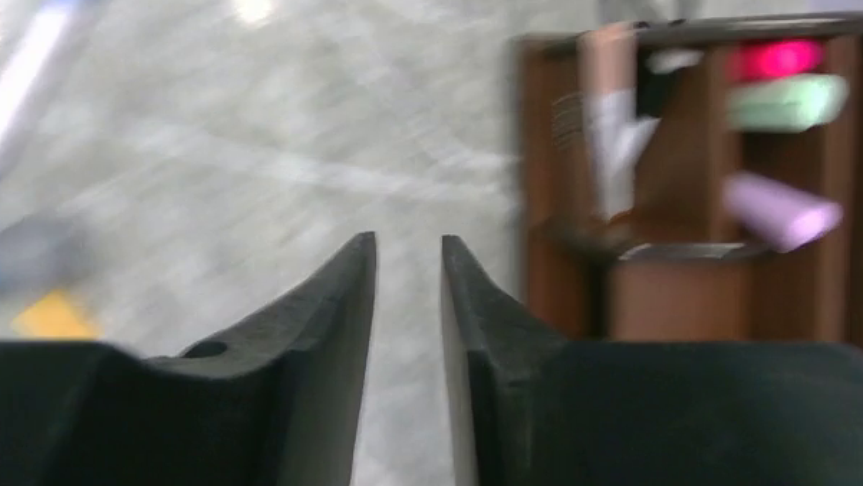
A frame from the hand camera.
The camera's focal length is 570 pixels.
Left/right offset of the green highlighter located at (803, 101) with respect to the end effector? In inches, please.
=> 6.5 inches to the right, approximately.
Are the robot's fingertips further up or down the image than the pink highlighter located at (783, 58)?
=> In the image, the robot's fingertips appear further down.
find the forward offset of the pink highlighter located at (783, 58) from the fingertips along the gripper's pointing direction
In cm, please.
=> 11.7 centimeters forward.
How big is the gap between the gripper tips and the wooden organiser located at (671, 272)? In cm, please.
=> That's about 18.3 centimeters.
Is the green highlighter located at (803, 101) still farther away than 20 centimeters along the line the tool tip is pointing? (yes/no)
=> no
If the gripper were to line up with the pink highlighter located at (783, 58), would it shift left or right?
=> Pretty sure it's right.
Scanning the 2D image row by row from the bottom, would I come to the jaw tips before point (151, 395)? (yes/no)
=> No.
